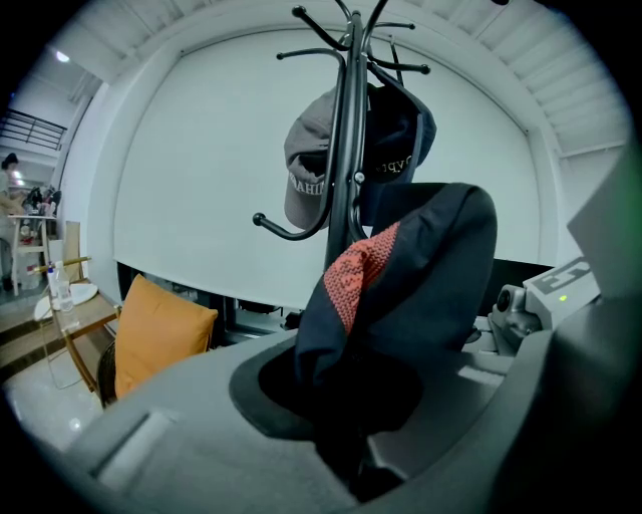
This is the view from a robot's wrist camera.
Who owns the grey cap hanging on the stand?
I can't tell from the photo who owns the grey cap.

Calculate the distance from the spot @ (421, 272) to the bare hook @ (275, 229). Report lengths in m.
0.186m

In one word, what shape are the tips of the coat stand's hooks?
Round

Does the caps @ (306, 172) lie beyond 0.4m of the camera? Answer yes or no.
no

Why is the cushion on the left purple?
It's orange, not purple.

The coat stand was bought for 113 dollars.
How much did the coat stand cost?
The coat stand cost 113 dollars.

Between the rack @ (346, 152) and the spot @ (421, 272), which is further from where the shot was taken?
the rack

